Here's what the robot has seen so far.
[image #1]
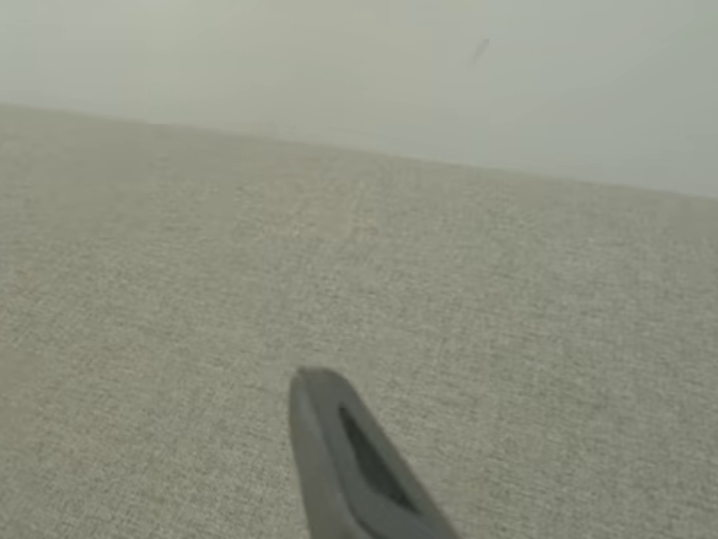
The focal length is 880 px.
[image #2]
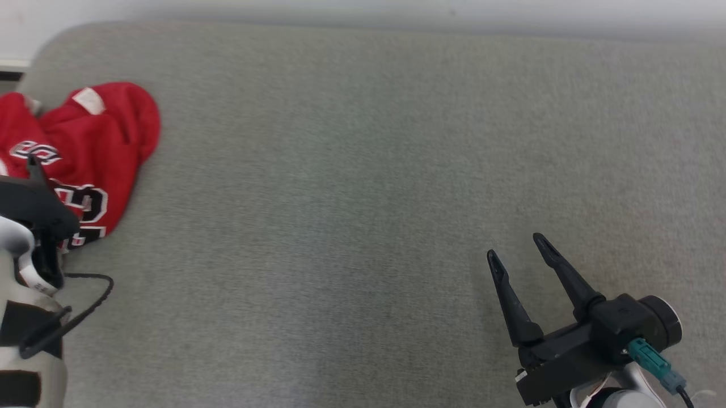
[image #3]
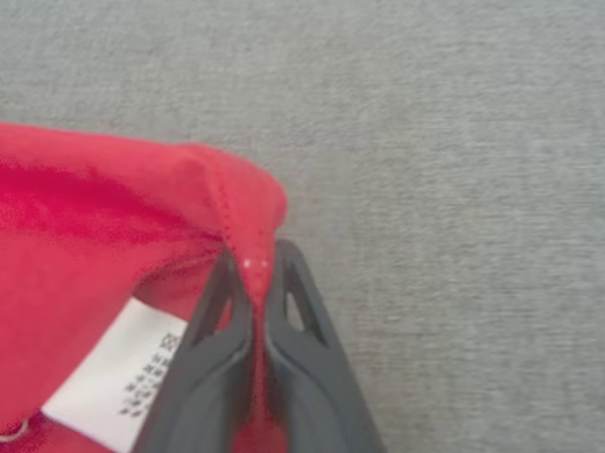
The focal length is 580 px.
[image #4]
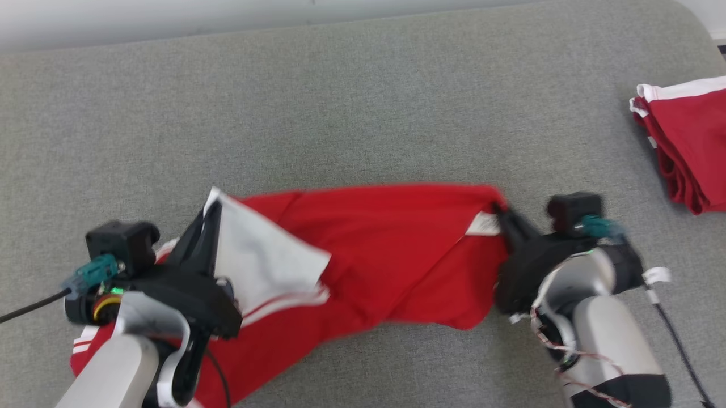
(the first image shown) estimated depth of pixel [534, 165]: 55.4cm.
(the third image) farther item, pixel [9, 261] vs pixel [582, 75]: Pixel [582, 75].
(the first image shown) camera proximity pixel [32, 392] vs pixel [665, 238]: Pixel [32, 392].
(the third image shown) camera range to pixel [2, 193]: 14.5cm.
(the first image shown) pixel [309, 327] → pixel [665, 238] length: 14.3cm.
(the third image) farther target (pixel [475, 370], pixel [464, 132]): Pixel [464, 132].
